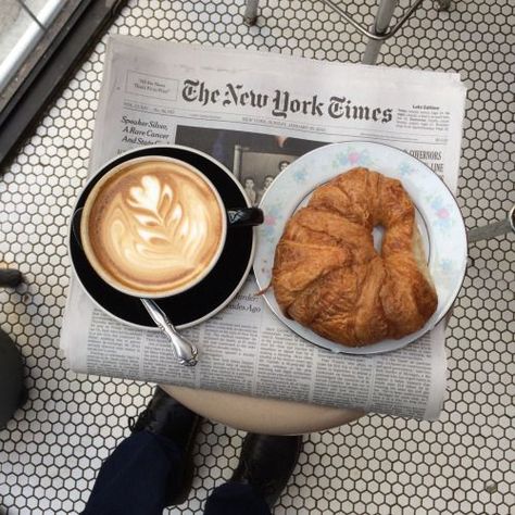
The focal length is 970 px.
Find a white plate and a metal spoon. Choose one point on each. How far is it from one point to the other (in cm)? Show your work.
White plate: pixel (428, 223), depth: about 82.9 cm
Metal spoon: pixel (171, 331), depth: about 80.2 cm
Difference in the image plane: about 23.5 cm
Depth difference = 82.9 - 80.2 = 2.7 cm
Straight-line distance = sqrt(difference in the image plane^2 + depth difference^2) = sqrt(23.5^2 + 2.7^2) = 23.7 cm
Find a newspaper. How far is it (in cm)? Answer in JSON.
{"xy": [256, 150], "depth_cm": 88.2}
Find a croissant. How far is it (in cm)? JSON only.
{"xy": [352, 264], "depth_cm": 78.7}
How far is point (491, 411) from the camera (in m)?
1.09
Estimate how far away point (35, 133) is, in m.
1.15
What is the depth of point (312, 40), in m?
1.16
